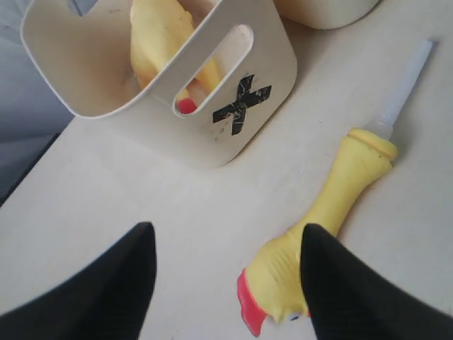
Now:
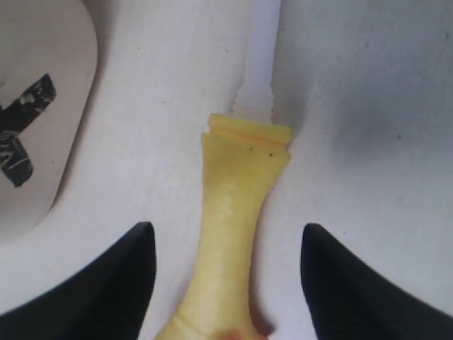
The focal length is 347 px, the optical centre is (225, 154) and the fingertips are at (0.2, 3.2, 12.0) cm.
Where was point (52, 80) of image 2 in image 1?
[270, 89]
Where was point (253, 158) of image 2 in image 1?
[369, 154]
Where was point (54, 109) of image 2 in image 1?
[264, 105]
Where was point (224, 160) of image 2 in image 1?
[351, 151]
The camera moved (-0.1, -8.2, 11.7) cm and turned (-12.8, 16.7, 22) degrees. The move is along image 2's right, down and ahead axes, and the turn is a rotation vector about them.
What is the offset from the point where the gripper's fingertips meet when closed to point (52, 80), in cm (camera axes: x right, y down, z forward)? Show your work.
Same point in image 1: (270, 89)
Lens distortion: small
Corrected for the turn = (270, 89) rotated by (12.8, -16.7, -22) degrees = (124, 10)
Shift in x = 124 - 52 = 72 px
Pixels from centre = 124 - 225 = -101 px
Depth = (focal length * move right - pixels from centre * move ahead) / shift = (347 * (-0.1) - (-101) * 11.7) / 72 = (-34.7 - (-1181.7)) / 72 = 1147 / 72 = 15.9 cm
Right of the camera = (x - centre x) * depth / focal length = (52 - 225) * 15.9 / 347 = -7.9 cm
Down from the camera = (y - centre y) * depth / focal length = (80 - 154) * 15.9 / 347 = -3.4 cm
From the fingertips = (right, down, depth) - fingertips = (-7.9, -3.4, 15.9) - (0.2, 3.2, 12.0) = (-8.1, -6.6, 3.9) cm
If I closed now, would that point be between the fingertips? no
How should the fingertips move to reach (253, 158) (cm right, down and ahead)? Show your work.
Same point in image 1: (369, 154)
Lens distortion: small
Corrected for the turn = (369, 154) rotated by (12.8, -16.7, -22) degrees = (241, 45)
Shift in y = 45 - 158 = -113 px
Pixels from centre = 45 - 154 = -109 px
Depth = (focal length * move down - pixels from centre * move ahead) / shift = (347 * (-8.2) - (-109) * 11.7) / (-113) = (-2845.4 - (-1275.3)) / (-113) = -1570.1 / (-113) = 13.9 cm
Right of the camera = (x - centre x) * depth / focal length = (253 - 225) * 13.9 / 347 = 1.1 cm
Down from the camera = (y - centre y) * depth / focal length = (158 - 154) * 13.9 / 347 = 0.2 cm
From the fingertips = (right, down, depth) - fingertips = (1.1, 0.2, 13.9) - (0.2, 3.2, 12.0) = (0.9, -3.0, 1.9) cm
If I closed now, would that point be between the fingertips? no
